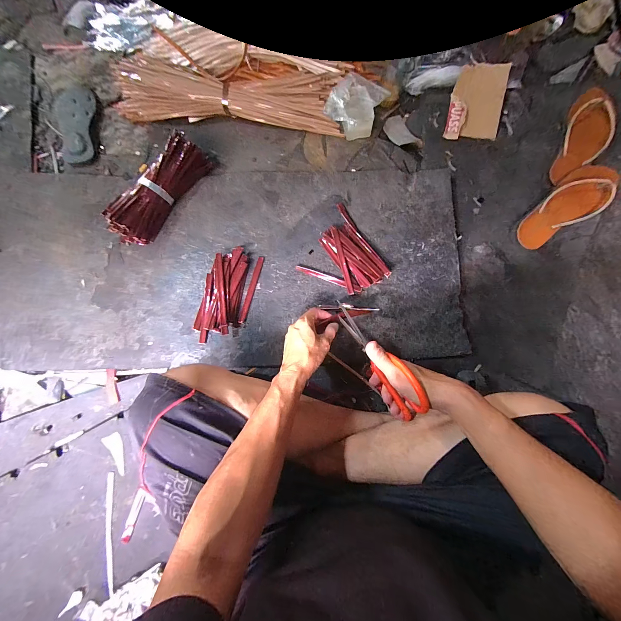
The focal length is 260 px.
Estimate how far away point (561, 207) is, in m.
0.543
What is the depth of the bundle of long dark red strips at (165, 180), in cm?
55.8
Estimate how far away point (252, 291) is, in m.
0.550
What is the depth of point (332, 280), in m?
0.551
